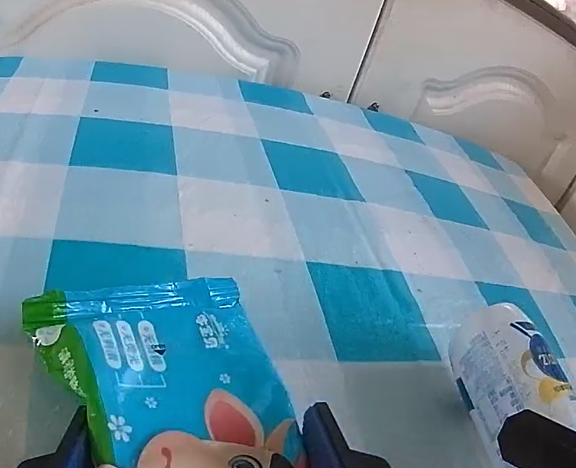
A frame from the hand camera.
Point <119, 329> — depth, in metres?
0.121 metres.
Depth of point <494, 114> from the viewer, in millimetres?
485 millimetres.
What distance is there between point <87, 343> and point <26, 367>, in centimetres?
3.6 centimetres.
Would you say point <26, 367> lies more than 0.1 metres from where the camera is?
Yes.
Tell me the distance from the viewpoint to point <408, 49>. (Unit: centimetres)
40.6 centimetres.
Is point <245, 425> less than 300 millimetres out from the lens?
Yes.
